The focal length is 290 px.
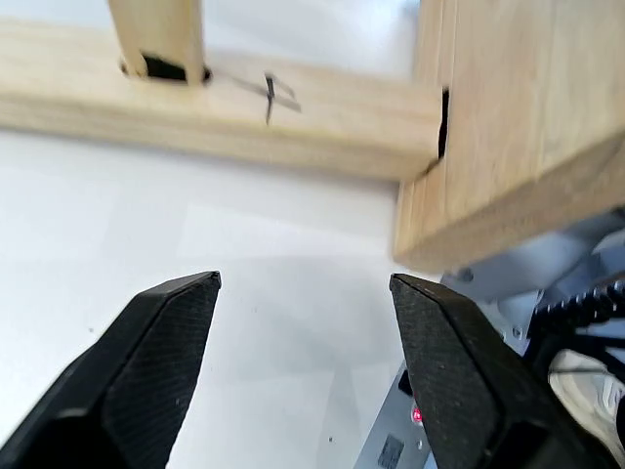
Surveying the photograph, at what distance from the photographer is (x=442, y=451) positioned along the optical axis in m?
0.066

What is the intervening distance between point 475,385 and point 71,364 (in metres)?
0.075

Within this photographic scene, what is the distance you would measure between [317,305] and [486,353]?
88 mm

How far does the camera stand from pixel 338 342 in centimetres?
13.7

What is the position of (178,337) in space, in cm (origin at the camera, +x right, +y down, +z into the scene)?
(-3.3, 2.0, 7.3)

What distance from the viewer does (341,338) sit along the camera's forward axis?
139 mm

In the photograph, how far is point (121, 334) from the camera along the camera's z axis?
0.060m

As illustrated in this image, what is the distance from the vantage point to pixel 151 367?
61 millimetres

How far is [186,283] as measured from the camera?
8.1 cm

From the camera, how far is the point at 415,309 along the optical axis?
0.082 meters

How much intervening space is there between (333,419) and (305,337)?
0.117ft

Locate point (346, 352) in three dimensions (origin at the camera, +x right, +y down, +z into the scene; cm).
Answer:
(1.6, 4.5, 13.7)

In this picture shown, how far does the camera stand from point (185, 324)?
0.076m

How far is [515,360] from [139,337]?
7.3 cm

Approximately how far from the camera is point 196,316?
0.274 feet

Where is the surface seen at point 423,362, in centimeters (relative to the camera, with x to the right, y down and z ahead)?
(2.8, 2.7, 7.6)
